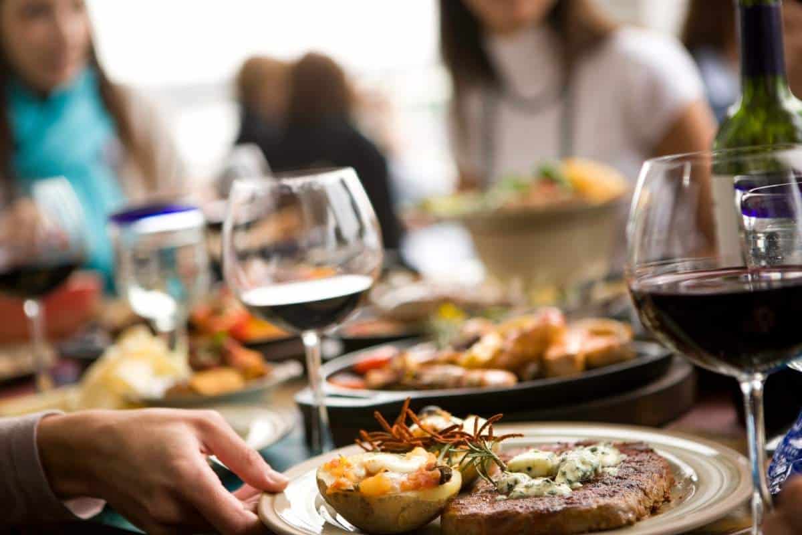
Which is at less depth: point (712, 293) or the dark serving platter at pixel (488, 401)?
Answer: Of point (712, 293) and the dark serving platter at pixel (488, 401), the one in front from the camera's view is point (712, 293).
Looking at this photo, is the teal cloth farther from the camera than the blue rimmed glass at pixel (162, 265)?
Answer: yes
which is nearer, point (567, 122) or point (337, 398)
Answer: Comparing point (567, 122) and point (337, 398), the smaller distance from the camera belongs to point (337, 398).
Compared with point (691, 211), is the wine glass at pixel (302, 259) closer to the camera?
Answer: no
